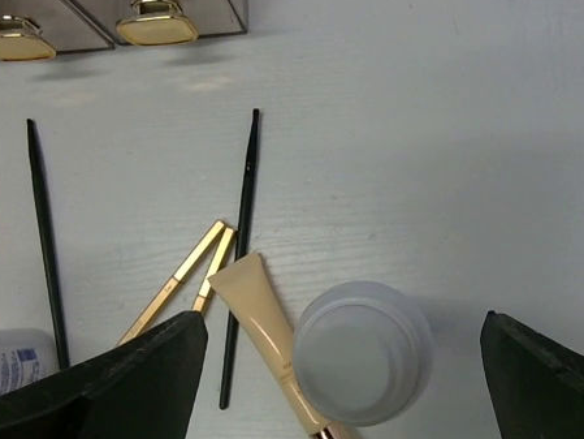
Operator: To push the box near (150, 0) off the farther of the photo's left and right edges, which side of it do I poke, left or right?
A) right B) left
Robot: B
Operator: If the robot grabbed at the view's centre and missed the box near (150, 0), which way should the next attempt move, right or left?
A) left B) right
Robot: A
